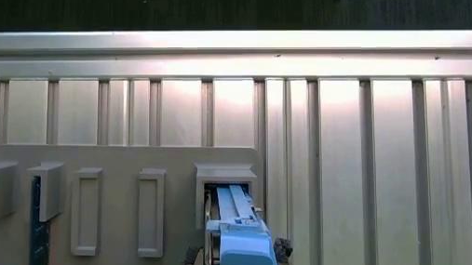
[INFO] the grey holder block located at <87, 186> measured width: 2.1 cm
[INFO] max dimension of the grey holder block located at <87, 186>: 6.1 cm
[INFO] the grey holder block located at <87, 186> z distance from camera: 26.1 cm
